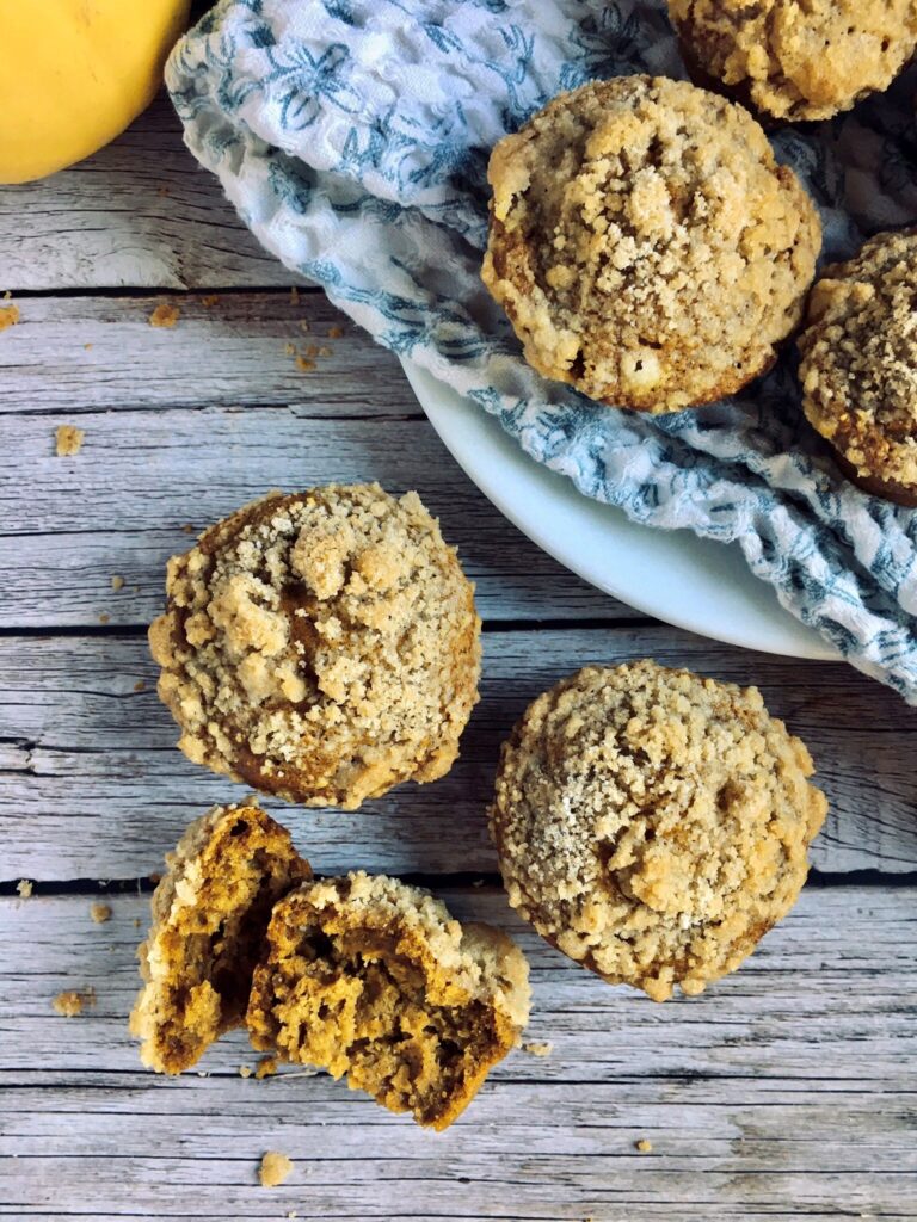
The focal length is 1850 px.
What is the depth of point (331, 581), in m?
0.380
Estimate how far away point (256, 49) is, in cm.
39.3
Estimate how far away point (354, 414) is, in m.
0.440
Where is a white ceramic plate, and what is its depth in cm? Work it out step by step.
Position in the image: (615, 541)
Endpoints: (402, 360), (835, 658)
Size in the image = √((835 − 402)² + (658 − 360)²) = 526 px
Real size ≈ 11.5 cm
Distance from the camera = focal length × real size / size in the image = 1850 × 11.5 / 526 = 40.4 cm
